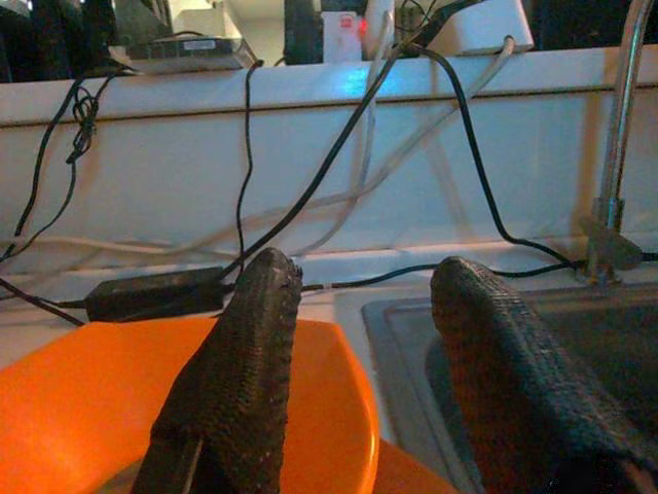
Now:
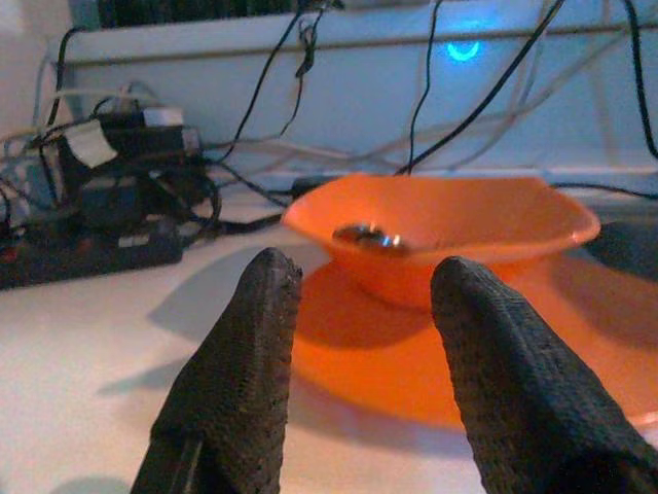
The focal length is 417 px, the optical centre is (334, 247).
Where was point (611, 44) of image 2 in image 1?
[446, 116]
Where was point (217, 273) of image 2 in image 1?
out of view
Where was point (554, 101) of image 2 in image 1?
[398, 175]
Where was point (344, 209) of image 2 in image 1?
[61, 388]
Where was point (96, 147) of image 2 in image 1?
out of view
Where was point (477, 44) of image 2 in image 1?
[301, 115]
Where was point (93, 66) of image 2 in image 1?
out of view
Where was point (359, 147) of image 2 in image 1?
[178, 238]
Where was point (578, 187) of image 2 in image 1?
hidden
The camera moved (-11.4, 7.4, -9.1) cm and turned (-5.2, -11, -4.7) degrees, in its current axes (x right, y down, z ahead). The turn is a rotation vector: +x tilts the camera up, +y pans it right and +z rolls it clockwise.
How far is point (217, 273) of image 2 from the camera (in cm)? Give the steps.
Same point in image 1: out of view, so can't triangulate
Estimated depth ≈ 35.5 cm
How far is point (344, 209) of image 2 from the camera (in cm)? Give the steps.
Same point in image 1: (61, 388)
Lens distortion: small
With the camera's turn undone = (61, 388) rotated by (5.2, 11, 4.7) degrees = (161, 319)
Shift in x = 161 − 344 = -183 px
Pixels from centre = 161 − 334 = -173 px
Depth = (focal length × move right − pixels from centre × move ahead) ÷ shift = (417 × (-11.4) − (-173) × (-9.1)) ÷ (-183) = (-4753.8 − 1574.3) ÷ (-183) = -6328.1 ÷ (-183) = 34.6 cm
